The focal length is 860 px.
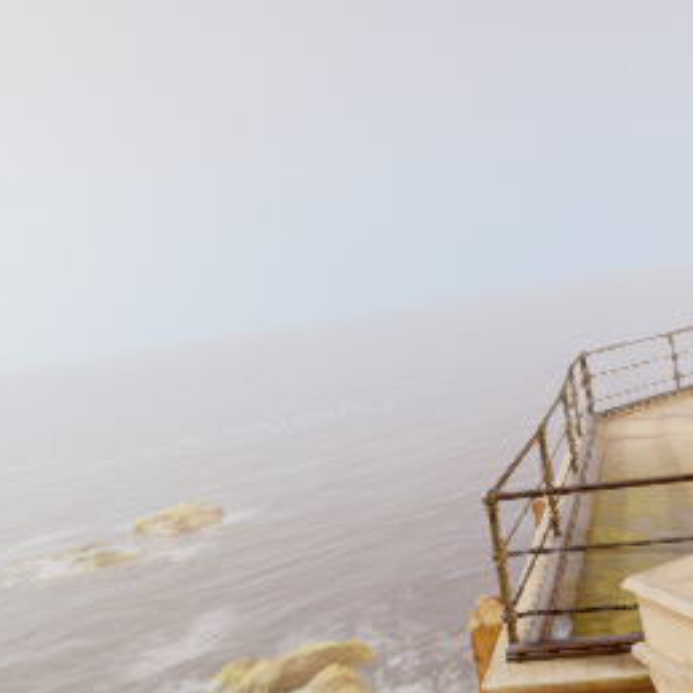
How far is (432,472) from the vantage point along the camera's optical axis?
181 ft

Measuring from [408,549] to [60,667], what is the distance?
14170 mm

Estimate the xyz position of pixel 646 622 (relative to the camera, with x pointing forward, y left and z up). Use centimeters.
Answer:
(444, -158, -141)

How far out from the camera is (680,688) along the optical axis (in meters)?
4.24

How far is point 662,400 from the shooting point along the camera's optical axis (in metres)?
13.0

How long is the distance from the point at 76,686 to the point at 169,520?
17356 millimetres

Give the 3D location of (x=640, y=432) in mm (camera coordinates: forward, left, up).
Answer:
(11212, -4008, -1119)

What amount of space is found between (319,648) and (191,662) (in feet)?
23.8

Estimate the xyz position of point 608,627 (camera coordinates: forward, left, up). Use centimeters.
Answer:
(553, -172, -177)

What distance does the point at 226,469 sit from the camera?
236 ft

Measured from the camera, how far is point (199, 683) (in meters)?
30.1

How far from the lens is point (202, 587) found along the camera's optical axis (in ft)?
134

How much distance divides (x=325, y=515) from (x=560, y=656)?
45.1 metres

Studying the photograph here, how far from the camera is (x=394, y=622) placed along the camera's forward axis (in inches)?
1241

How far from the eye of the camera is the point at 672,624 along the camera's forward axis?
4.20 metres

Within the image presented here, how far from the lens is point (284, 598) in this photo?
36822 millimetres

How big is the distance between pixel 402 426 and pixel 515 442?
18402 mm
